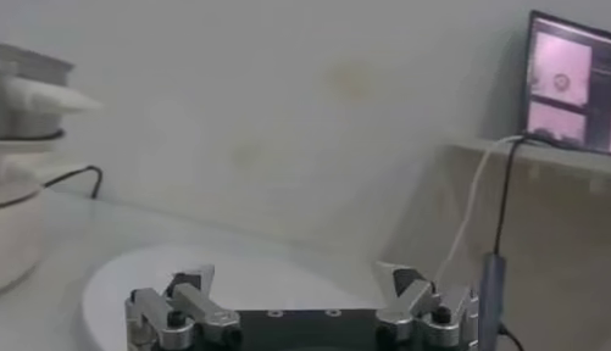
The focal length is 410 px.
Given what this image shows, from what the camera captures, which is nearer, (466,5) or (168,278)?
(168,278)

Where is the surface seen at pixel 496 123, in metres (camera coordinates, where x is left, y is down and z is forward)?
(-0.368, -0.100, 0.807)

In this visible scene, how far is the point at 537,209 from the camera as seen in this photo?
81.8 cm

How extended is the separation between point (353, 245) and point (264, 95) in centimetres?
33.3

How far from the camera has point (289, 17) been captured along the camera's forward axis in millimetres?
710

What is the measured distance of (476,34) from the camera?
0.777 metres

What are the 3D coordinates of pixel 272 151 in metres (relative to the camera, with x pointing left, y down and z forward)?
(0.062, -0.044, 0.742)

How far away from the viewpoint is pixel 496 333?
19.67 inches

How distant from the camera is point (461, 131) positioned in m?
0.799

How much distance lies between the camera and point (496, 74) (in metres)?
0.794

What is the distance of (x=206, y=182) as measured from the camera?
72.9cm

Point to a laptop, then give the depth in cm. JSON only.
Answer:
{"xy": [598, 83], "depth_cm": 76.6}

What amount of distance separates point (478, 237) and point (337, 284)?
1.202 feet

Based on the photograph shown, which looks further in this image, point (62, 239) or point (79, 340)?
point (62, 239)

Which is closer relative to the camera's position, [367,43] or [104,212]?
[104,212]

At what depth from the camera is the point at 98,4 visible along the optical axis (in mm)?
645

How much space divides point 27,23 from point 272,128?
443 mm

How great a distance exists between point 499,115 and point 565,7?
235mm
